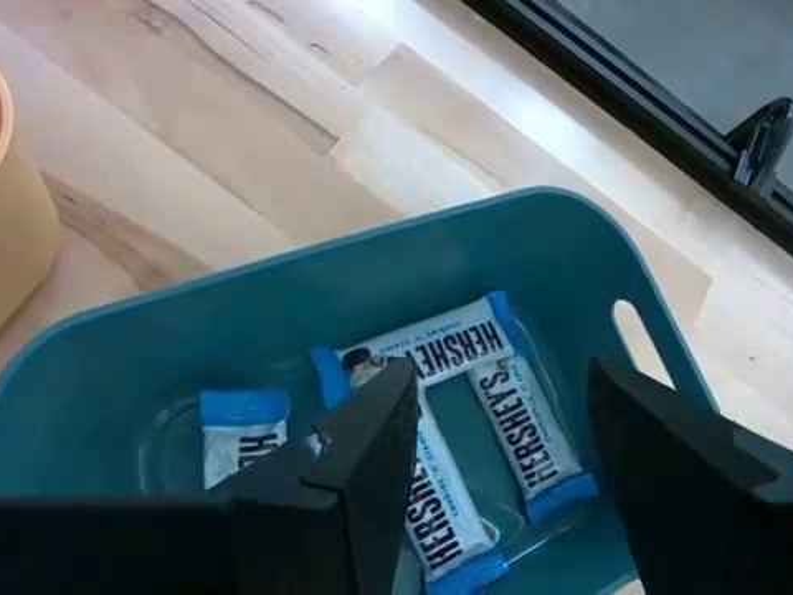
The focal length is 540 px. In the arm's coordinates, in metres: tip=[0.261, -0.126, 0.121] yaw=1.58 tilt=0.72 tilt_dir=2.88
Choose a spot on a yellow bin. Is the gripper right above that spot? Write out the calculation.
Yellow bin: pixel (0, 217)
Spot straight below the gripper: (419, 437)
Offset right in the image ≈ -0.137 m
Offset up in the image ≈ 0.055 m
Image right, in the arm's axes = (cos(yaw), sin(yaw)) = (cos(1.58), sin(1.58)) = (-0.009, 1.000)
Image up, in the arm's axes = (-sin(yaw), cos(yaw)) = (-1.000, -0.009)
Move = offset right · image right + offset up · image up = -0.137 · (-0.009, 1.000) + 0.055 · (-1.000, -0.009) = (-0.054, -0.137) m
Goal = tip + move = (0.261, -0.126) + (-0.054, -0.137) = (0.207, -0.263) m
Distance to move = √((-0.054)² + (-0.137)²) = 0.147 m
Lined up (within 0.02 m)? 0.147 ≥ 0.02, so no
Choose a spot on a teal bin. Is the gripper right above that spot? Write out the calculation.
Teal bin: pixel (85, 430)
Spot straight below the gripper: (419, 437)
Offset right in the image ≈ -0.111 m
Offset up in the image ≈ -0.004 m
Image right, in the arm's axes = (cos(yaw), sin(yaw)) = (cos(1.58), sin(1.58)) = (-0.009, 1.000)
Image up, in the arm's axes = (-sin(yaw), cos(yaw)) = (-1.000, -0.009)
Move = offset right · image right + offset up · image up = -0.111 · (-0.009, 1.000) + (-0.004) · (-1.000, -0.009) = (0.005, -0.111) m
Goal = tip + move = (0.261, -0.126) + (0.005, -0.111) = (0.266, -0.237) m
Distance to move = √(0.005² + (-0.111)²) = 0.111 m
Lined up (within 0.02 m)? 0.111 ≥ 0.02, so no
